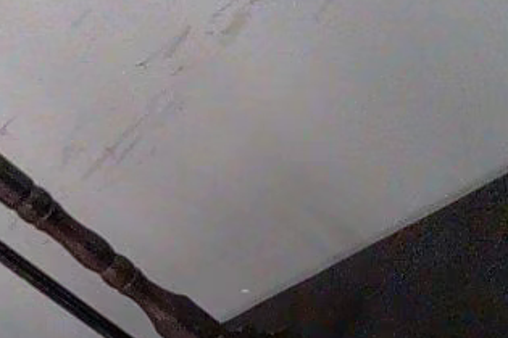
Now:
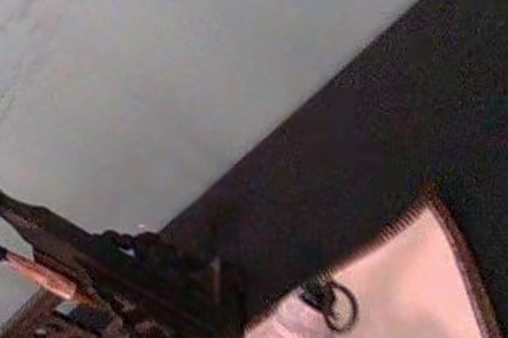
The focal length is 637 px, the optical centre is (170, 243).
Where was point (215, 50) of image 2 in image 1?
[376, 121]
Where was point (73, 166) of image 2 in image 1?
[185, 218]
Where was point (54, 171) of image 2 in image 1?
[162, 219]
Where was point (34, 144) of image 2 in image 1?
[148, 189]
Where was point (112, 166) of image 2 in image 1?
[228, 224]
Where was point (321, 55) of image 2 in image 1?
[500, 144]
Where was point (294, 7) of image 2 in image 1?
[482, 87]
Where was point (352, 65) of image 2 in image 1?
out of view
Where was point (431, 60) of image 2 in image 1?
out of view
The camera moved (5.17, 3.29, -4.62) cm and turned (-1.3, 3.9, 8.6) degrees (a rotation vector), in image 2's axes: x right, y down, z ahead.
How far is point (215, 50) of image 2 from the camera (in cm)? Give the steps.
In image 1: (376, 121)
Lens distortion: small
Corrected for the turn = (376, 121) rotated by (1.3, -3.9, -8.6) degrees = (309, 82)
Disparity in x = 309 - 215 = 94 px
Pixels from centre = 309 - 170 = 139 px
Depth = (focal length × move right - pixels from centre × move ahead) / disparity = (637 × 5.17 - 139 × (-4.62)) / 94 = (3293.29 - (-642.18)) / 94 = 3935.47 / 94 = 41.9 cm
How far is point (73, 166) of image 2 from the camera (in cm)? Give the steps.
In image 1: (185, 218)
Lens distortion: small
Corrected for the turn = (185, 218) rotated by (1.3, -3.9, -8.6) degrees = (137, 205)
Disparity in x = 137 - 73 = 64 px
Pixels from centre = 137 - 170 = -33 px
Depth = (focal length × move right - pixels from centre × move ahead) / disparity = (637 × 5.17 - (-33) × (-4.62)) / 64 = (3293.29 - 152.46) / 64 = 3140.83 / 64 = 49.1 cm
